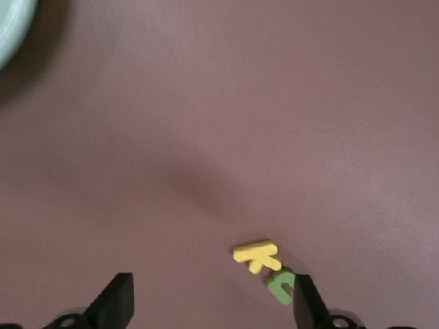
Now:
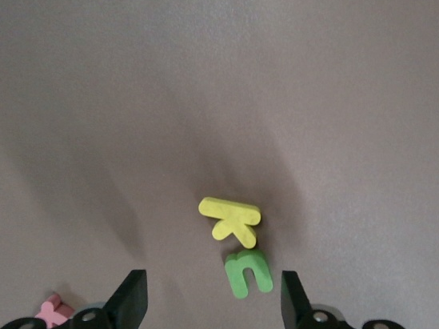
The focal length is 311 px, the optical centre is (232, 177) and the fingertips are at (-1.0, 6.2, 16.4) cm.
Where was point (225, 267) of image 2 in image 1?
[268, 288]
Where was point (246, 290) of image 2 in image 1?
[289, 297]
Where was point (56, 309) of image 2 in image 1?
out of view
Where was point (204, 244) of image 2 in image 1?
[248, 279]
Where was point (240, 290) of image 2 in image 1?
[285, 299]
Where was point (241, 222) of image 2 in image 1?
[266, 255]
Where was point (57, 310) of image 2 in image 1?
out of view
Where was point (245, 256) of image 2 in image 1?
[278, 275]
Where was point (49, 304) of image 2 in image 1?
out of view
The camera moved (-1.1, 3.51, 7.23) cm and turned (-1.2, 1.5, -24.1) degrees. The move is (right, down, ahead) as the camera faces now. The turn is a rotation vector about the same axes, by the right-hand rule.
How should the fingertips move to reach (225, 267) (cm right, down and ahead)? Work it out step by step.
Match in image 1: (268, 288)
Lens distortion: small, but the shift is too small to rely on once the turn is undone
Estimated depth: about 17.2 cm
Right of the camera = (x - centre x) * depth / focal length = (225 - 232) * 17.2 / 311 = -0.4 cm
Down from the camera = (y - centre y) * depth / focal length = (267 - 177) * 17.2 / 311 = 5.0 cm
From the fingertips = (right, down, depth) - fingertips = (-0.4, 5.0, 17.2) - (-1.0, 6.2, 16.4) = (0.6, -1.2, 0.8) cm
Between the fingers? maybe
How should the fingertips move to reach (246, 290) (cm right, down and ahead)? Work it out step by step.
Match in image 1: (289, 297)
Lens distortion: small
Without the rotation = (289, 297) rotated by (1.2, -1.5, 24.1) degrees = (228, 300)
Disparity in x = 228 - 246 = -18 px
Pixels from centre = 228 - 232 = -4 px
Depth = (focal length * move right - pixels from centre * move ahead) / disparity = (311 * (-1.1) - (-4) * 7.23) / (-18) = (-342.1 - (-28.92)) / (-18) = -313.18 / (-18) = 17.4 cm
Right of the camera = (x - centre x) * depth / focal length = (246 - 232) * 17.4 / 311 = 0.8 cm
Down from the camera = (y - centre y) * depth / focal length = (290 - 177) * 17.4 / 311 = 6.3 cm
From the fingertips = (right, down, depth) - fingertips = (0.8, 6.3, 17.4) - (-1.0, 6.2, 16.4) = (1.8, 0.1, 1.0) cm
Between the fingers? maybe
